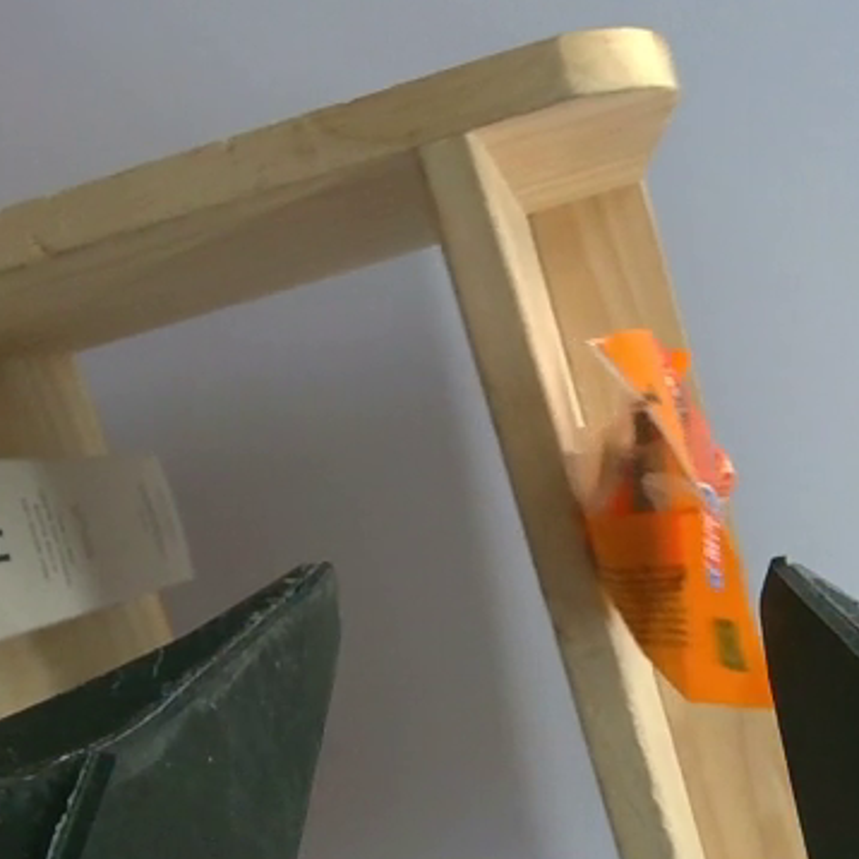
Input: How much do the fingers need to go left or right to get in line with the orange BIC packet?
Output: 20 millimetres to the right
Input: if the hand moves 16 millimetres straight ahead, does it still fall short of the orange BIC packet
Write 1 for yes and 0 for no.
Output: 1
